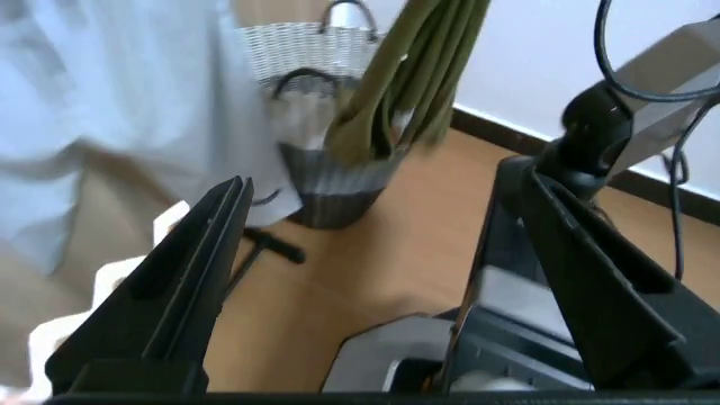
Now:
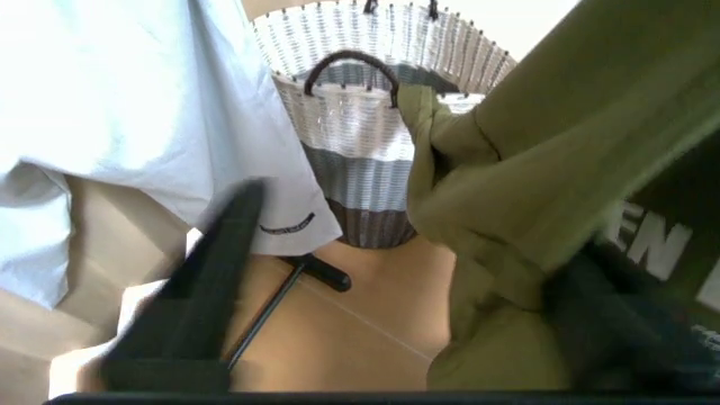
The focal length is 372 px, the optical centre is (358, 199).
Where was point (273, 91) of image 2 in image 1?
[257, 98]
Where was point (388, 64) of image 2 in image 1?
[337, 75]
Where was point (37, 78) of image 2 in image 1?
[99, 81]
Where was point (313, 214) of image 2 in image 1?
[279, 190]
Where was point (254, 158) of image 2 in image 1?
[239, 144]
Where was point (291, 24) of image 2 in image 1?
[257, 37]
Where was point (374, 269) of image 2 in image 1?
[325, 246]
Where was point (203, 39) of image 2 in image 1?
[215, 59]
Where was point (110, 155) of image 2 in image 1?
[141, 137]
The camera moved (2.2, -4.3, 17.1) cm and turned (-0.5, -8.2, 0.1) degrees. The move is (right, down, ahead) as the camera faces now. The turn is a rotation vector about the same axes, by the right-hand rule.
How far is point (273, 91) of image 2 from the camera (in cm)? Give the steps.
In image 1: (257, 98)
Lens distortion: small
Corrected for the turn = (257, 98) rotated by (0.5, 8.2, -0.1) degrees = (312, 97)
Disparity in x = 312 - 273 = 39 px
Pixels from centre = 312 - 358 = -46 px
Depth = (focal length * move right - pixels from centre * move ahead) / disparity = (372 * 2.2 - (-46) * 17.1) / 39 = (818.4 - (-786.6)) / 39 = 1605 / 39 = 41.2 cm
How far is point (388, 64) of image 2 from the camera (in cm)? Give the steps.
In image 1: (337, 75)
Lens distortion: small
Corrected for the turn = (337, 75) rotated by (0.5, 8.2, -0.1) degrees = (390, 71)
Disparity in y = 71 - 64 = 7 px, too small to triangulate
Estimated depth ~ 85.5 cm
